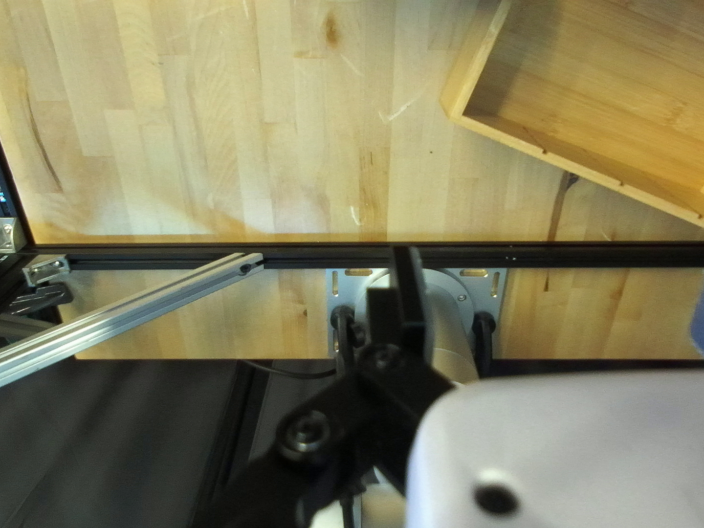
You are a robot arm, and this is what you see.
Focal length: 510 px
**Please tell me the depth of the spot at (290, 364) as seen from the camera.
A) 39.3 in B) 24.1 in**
B

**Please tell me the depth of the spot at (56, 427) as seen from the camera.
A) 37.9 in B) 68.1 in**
A

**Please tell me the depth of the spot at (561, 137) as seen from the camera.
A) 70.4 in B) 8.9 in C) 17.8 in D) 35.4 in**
C

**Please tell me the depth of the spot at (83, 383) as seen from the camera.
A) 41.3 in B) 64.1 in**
A

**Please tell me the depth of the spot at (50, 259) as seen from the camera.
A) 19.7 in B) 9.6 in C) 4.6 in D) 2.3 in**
A

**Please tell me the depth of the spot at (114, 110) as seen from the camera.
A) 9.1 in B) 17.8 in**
B

